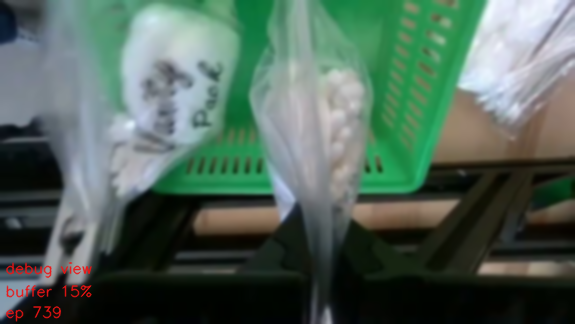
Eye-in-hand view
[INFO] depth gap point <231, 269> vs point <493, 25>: 7 centimetres
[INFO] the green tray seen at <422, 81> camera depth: 14 centimetres
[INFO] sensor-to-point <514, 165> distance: 20 centimetres
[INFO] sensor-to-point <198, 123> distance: 14 centimetres
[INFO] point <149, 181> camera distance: 13 centimetres
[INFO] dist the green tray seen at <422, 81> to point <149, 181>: 14 centimetres
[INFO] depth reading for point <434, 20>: 13 centimetres
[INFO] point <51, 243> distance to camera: 13 centimetres
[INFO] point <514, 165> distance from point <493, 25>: 10 centimetres
